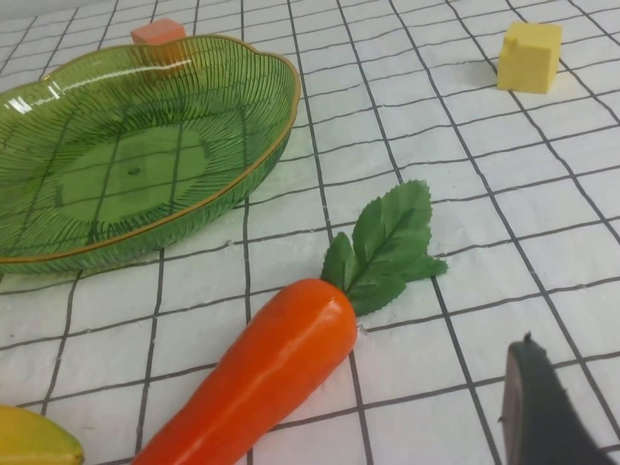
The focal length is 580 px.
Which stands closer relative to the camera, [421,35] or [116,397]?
[116,397]

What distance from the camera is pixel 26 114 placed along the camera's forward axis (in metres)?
0.45

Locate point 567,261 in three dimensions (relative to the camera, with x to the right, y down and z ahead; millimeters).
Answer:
(125, 14, 276)

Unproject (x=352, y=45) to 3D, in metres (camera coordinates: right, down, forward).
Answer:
(0.036, -0.157, 0.494)

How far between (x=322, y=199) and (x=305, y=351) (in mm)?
133

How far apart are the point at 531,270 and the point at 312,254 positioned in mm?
114

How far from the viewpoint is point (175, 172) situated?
40.3 centimetres

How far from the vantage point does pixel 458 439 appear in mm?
223

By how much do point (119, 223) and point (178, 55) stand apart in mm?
158

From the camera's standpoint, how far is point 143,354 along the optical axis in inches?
11.29

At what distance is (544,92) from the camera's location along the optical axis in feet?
1.26

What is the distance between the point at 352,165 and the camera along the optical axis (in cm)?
36.9

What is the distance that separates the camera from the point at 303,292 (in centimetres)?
25.1

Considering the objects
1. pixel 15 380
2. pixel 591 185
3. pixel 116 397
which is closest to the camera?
pixel 15 380

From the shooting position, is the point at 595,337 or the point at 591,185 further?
the point at 591,185

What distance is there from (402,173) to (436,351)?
13.2cm

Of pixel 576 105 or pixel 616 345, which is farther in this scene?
pixel 576 105

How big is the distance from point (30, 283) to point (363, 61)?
288 mm

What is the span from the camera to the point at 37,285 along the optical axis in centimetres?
34.3

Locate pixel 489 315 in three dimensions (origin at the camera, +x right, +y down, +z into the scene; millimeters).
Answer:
(82, 38, 263)

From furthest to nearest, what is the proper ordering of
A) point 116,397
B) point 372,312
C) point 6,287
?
1. point 6,287
2. point 372,312
3. point 116,397

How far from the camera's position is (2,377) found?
0.270ft

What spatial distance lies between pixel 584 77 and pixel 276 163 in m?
0.22
